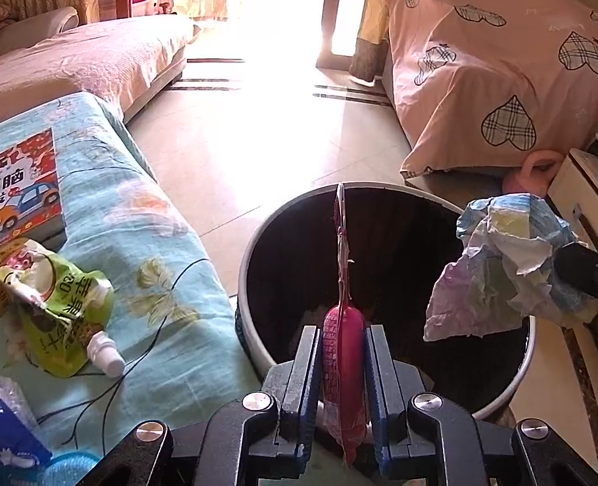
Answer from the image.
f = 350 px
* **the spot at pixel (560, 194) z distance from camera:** 0.95 m
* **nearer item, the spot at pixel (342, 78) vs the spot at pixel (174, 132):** The spot at pixel (174, 132)
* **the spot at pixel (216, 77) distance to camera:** 1.80 m
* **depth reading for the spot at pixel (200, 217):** 1.01 m
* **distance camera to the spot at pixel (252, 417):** 0.07 m
